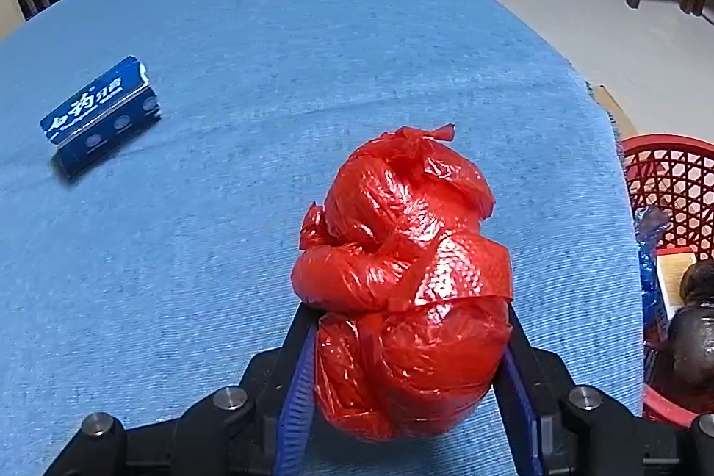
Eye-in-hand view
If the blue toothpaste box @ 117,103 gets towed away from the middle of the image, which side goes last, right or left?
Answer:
Right.
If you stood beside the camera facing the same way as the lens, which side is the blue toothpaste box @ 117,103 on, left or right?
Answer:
Left.
